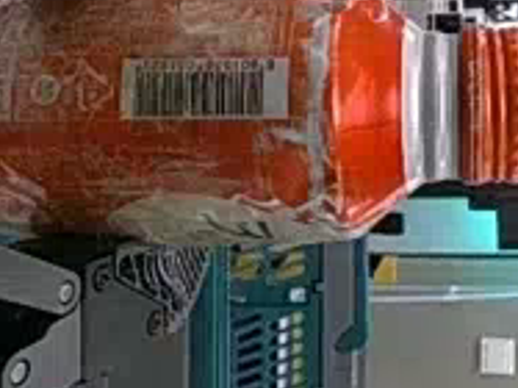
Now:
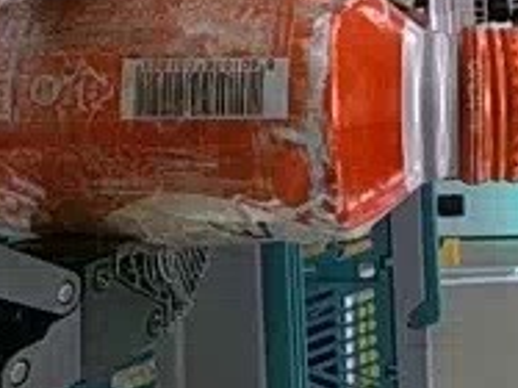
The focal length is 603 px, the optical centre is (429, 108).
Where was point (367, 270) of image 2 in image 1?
[297, 294]
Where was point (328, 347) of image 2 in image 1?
[252, 371]
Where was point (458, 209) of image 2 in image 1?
[398, 228]
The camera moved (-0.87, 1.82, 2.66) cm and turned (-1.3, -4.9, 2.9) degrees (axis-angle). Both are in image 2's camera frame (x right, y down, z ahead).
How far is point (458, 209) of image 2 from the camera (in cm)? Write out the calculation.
In image 1: (398, 228)
Lens distortion: small
Corrected for the turn = (398, 228) rotated by (1.3, 4.9, -2.9) degrees = (455, 214)
Shift in y = 214 − 209 = 5 px, too small to triangulate
Depth by eye ≈ 177.7 cm
